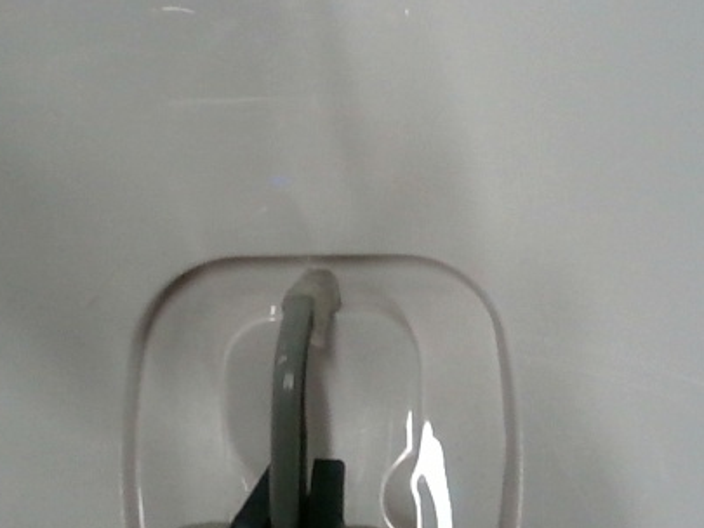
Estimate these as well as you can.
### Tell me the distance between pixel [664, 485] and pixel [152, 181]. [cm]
Around 14.6 cm

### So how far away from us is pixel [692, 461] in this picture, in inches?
Around 6.6 in

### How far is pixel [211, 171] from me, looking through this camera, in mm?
Around 153 mm

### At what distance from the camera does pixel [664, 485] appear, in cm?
Around 16.9 cm

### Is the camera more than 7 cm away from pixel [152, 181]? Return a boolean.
True

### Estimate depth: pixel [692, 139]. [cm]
Around 15.4 cm

